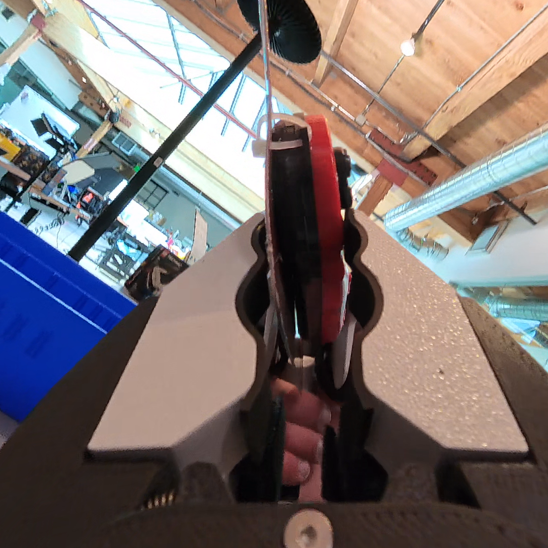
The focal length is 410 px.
Tell me the distance from the camera to the point at (13, 330). No need to be exact. Write numbers in words.
Answer:
Thirty-seven centimetres
How long would a straight line from the point at (294, 52) to the point at (445, 191) be? No need to be exact. Write numbers in words.
Answer:
Two hundred seventeen centimetres
please estimate depth for the point at (294, 52)
No need to be exact. Write numbers in words.
Answer:
One hundred sixty-two centimetres
How far off is the point at (468, 14) from whoever took this picture? No need to be exact. Write numbers in words.
Answer:
Two hundred sixty-seven centimetres
